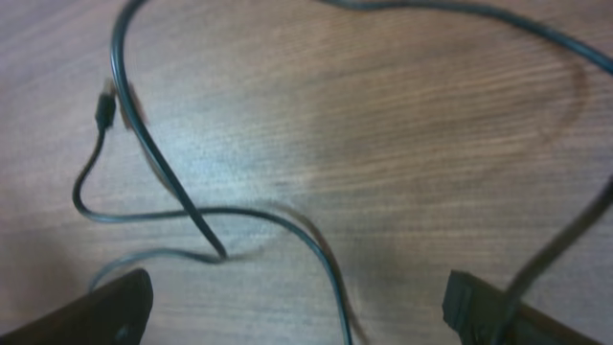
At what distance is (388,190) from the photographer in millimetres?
135

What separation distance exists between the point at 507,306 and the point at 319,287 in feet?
0.287

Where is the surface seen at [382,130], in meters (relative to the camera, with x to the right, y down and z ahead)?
(0.035, -0.018, 0.137)

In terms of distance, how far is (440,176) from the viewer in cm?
12.8

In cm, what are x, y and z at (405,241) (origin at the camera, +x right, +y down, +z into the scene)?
(4.3, 2.9, 13.2)

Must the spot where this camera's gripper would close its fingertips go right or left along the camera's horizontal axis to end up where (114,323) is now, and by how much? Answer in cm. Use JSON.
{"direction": "left", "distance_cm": 4.7}

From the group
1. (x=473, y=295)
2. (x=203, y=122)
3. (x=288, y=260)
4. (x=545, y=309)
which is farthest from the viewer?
(x=203, y=122)

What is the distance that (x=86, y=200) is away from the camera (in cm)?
20.5

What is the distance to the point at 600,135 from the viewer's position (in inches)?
4.31

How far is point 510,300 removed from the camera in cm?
7.2

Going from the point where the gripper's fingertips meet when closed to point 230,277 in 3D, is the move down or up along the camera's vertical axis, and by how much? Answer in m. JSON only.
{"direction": "down", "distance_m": 0.021}

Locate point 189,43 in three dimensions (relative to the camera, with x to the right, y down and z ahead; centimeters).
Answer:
(-6.6, -7.4, 17.8)

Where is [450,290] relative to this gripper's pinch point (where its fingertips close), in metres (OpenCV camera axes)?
(0.046, 0.002, 0.000)

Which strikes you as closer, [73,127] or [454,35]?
[454,35]

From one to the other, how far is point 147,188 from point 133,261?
4.6 cm

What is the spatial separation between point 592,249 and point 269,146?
13.5 centimetres

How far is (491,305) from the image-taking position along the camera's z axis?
0.075 metres

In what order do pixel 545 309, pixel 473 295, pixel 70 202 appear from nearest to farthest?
pixel 473 295
pixel 545 309
pixel 70 202

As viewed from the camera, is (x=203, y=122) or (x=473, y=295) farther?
(x=203, y=122)

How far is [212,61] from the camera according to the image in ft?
0.562

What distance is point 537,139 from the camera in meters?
0.116

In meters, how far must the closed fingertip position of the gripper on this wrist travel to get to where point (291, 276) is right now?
0.058

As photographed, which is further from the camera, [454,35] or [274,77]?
[274,77]

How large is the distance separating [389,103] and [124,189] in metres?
0.165

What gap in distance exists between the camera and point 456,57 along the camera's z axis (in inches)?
5.00

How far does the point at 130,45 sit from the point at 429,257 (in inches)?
8.23

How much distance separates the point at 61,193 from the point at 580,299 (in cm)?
28.9
